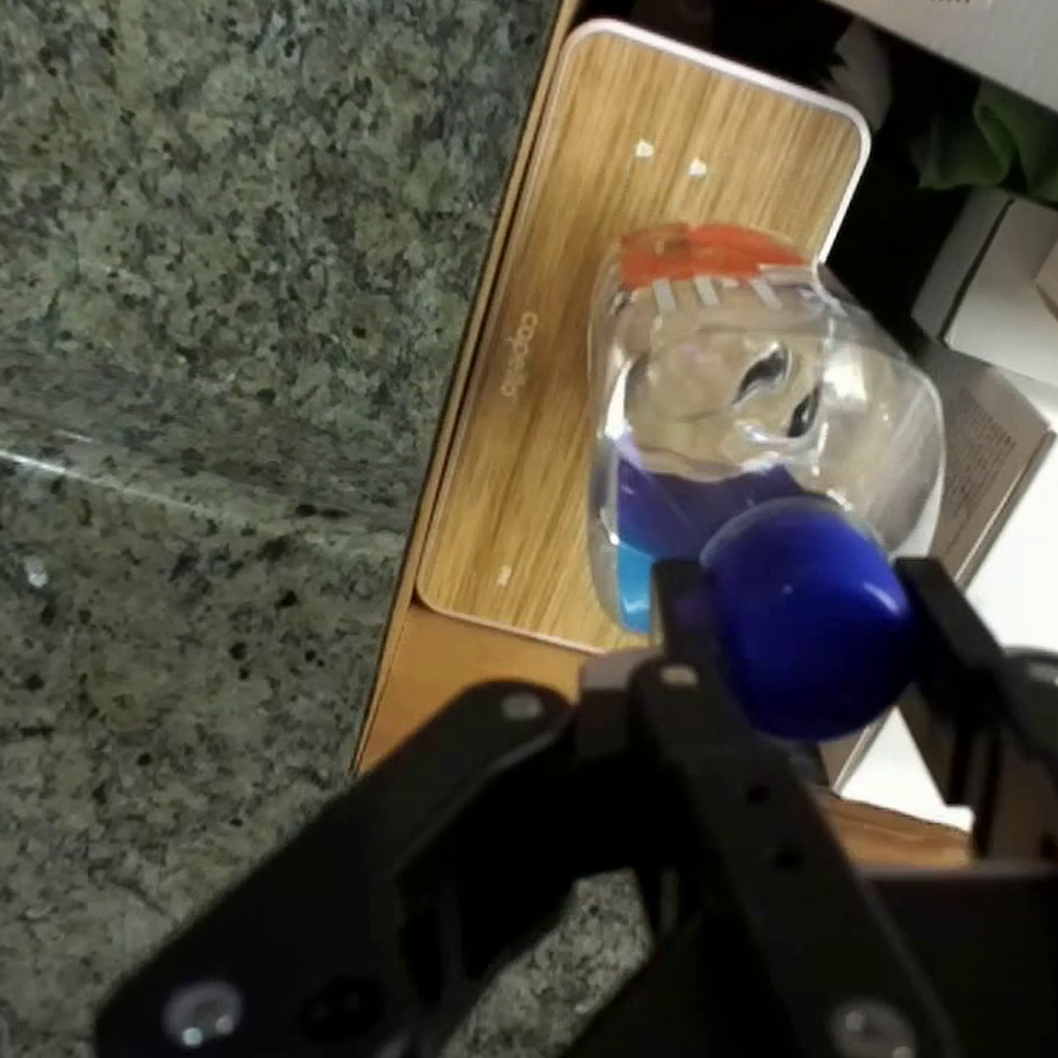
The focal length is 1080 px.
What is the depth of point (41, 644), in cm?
45.3
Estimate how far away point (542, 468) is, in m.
0.364
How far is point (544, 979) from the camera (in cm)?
55.3
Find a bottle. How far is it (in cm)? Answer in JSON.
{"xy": [764, 401], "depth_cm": 19.9}
